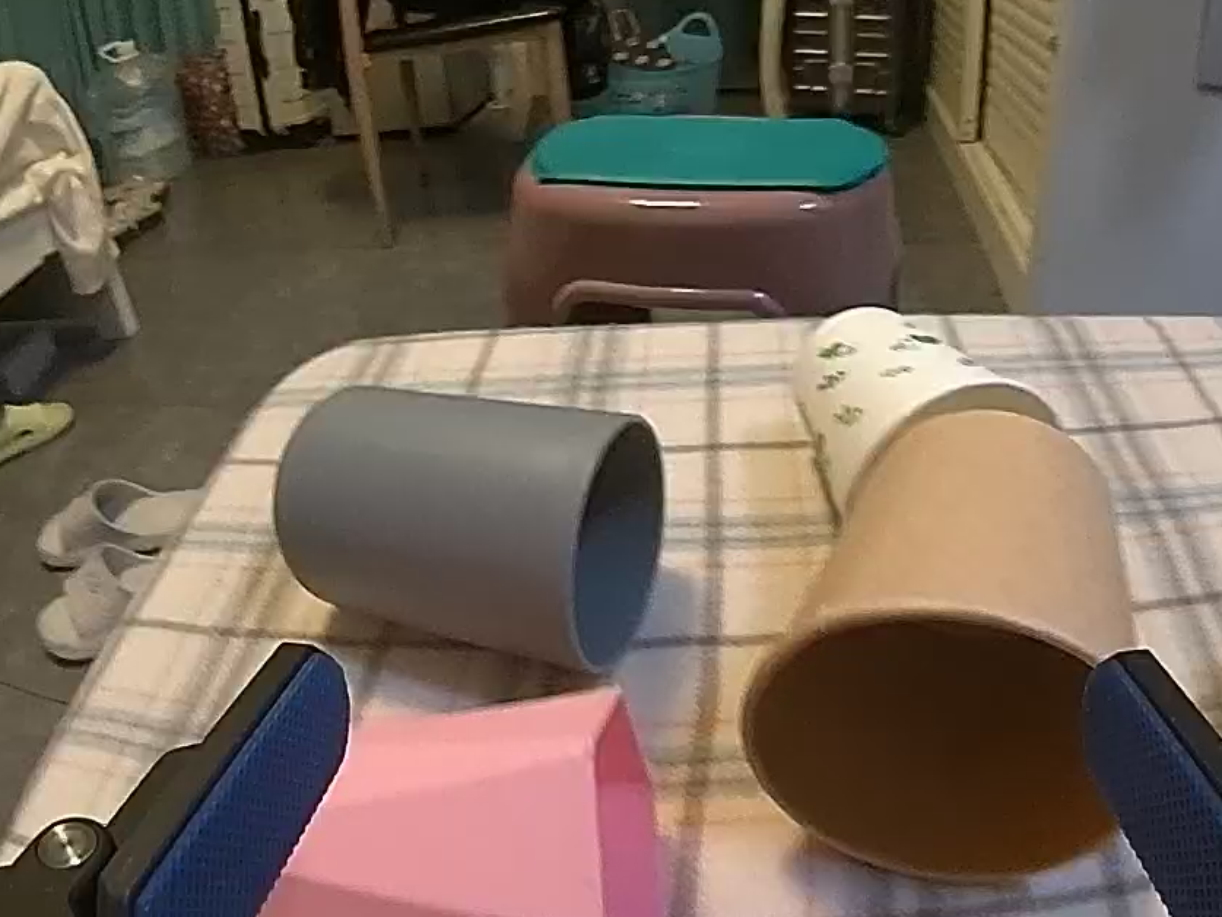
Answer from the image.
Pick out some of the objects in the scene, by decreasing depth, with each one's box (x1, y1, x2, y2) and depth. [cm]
1. plastic stool: [505, 114, 899, 326]; 68.5 cm
2. white cup: [794, 307, 1058, 511]; 26.4 cm
3. brown paper cup: [742, 410, 1133, 882]; 21.6 cm
4. gray plastic cup: [274, 385, 663, 673]; 21.1 cm

